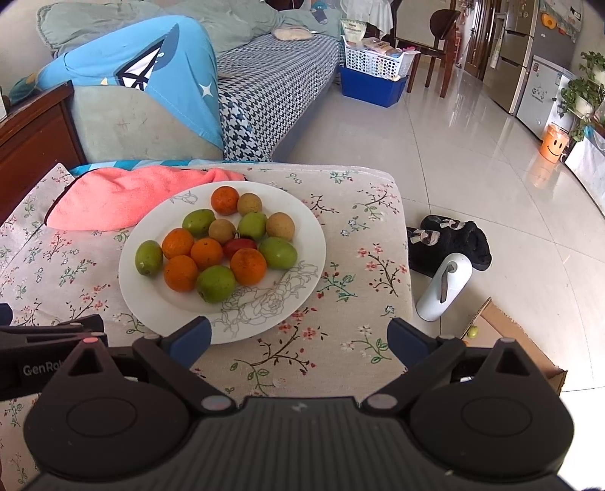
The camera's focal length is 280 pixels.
Prompt: Farther one, the white bottle at pixel (454, 271) or the cardboard box at pixel (494, 324)?
Response: The cardboard box

Prompt: For a two-finger grasp, how wide is the orange at pixel (248, 264)?
Response: About 2.9cm

Prompt: So which is further, the white plate at pixel (259, 307) or the pink towel at pixel (110, 198)?
Response: The pink towel

